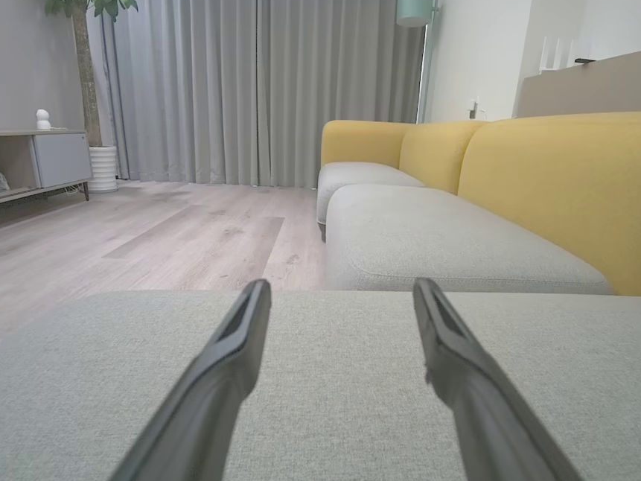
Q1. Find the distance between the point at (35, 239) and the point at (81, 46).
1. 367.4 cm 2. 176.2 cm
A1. 2

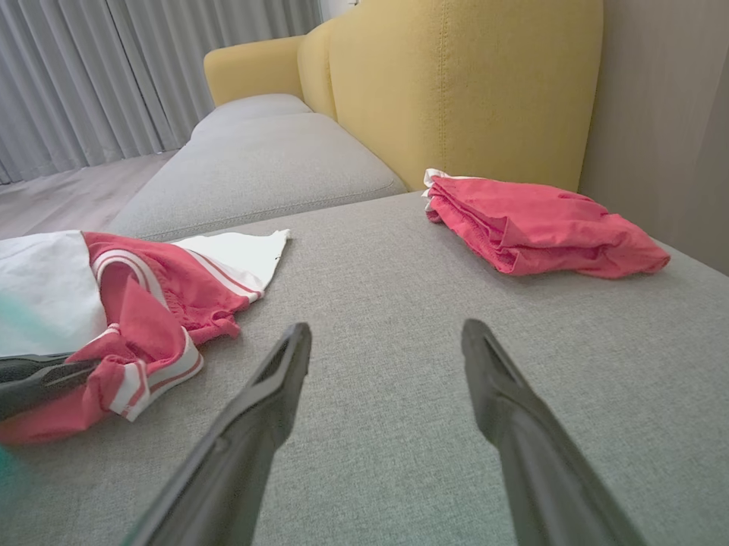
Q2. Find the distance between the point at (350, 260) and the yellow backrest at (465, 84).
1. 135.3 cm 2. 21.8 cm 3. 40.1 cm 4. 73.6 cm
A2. 3

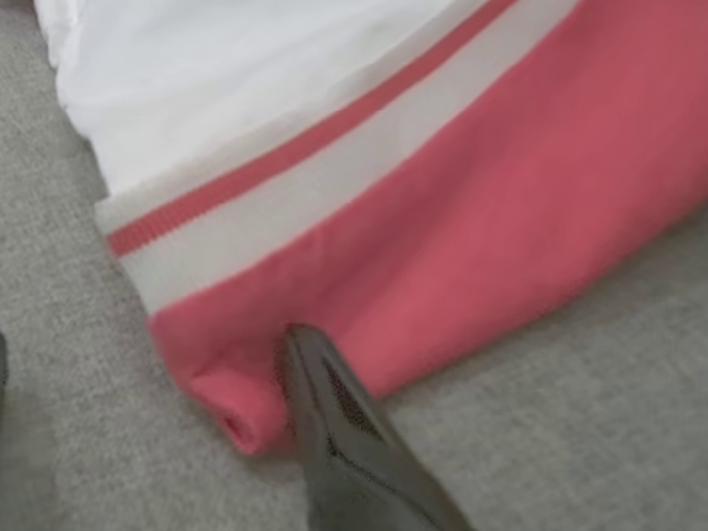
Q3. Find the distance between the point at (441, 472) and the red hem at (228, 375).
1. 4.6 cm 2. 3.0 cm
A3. 2

